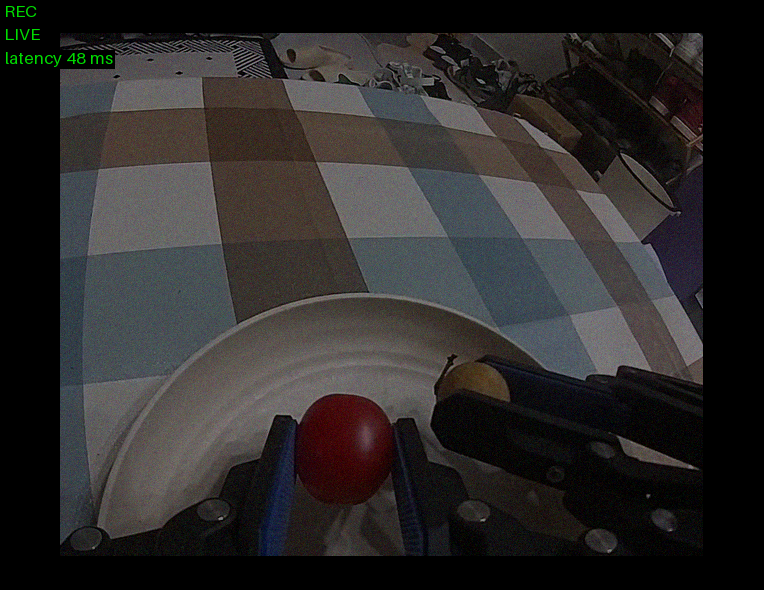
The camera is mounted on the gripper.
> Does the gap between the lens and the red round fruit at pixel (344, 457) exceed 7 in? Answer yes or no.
no
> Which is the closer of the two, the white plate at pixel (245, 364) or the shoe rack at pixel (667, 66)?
the white plate
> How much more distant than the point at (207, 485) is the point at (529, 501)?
1.6 in
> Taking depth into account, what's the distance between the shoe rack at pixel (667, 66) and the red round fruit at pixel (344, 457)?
68.6 in
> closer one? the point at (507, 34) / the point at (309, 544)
the point at (309, 544)
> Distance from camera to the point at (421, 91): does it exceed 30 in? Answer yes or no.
yes
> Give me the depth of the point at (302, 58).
51.1 in
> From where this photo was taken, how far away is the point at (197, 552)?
2.3 in
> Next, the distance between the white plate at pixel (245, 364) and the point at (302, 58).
57.2 in
